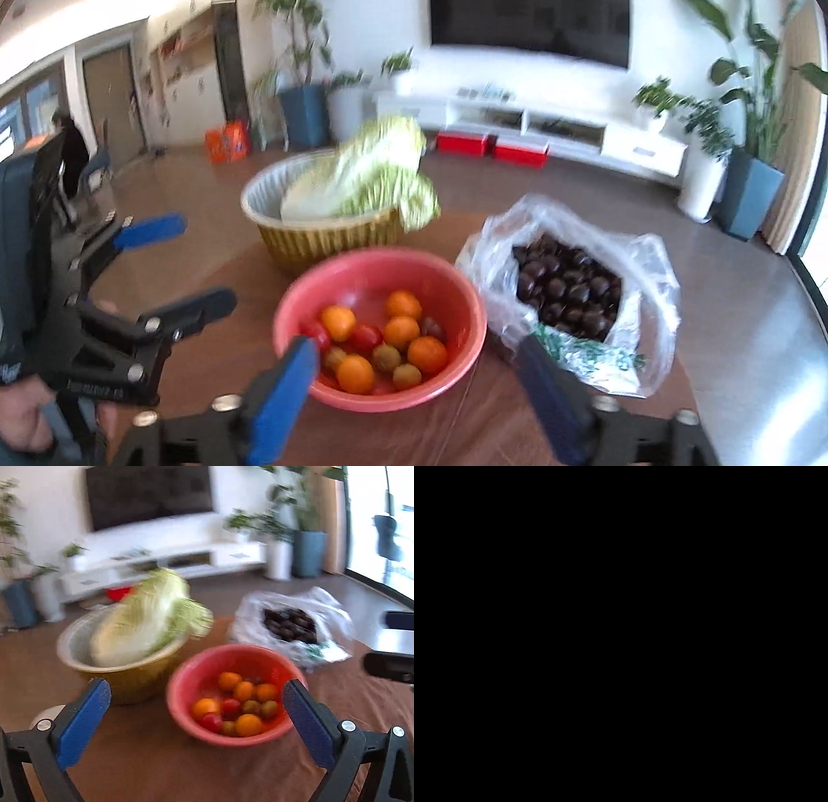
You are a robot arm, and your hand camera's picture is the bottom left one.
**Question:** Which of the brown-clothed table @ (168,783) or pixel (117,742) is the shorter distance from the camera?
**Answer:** The brown-clothed table @ (168,783)

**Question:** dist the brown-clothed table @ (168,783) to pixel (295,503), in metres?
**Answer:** 2.444m

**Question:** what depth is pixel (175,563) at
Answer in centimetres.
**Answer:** 207.6cm

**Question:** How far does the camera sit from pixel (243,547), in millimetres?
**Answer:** 1917mm

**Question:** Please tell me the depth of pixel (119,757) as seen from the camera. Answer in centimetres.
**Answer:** 24.4cm

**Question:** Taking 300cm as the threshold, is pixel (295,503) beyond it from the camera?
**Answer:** No

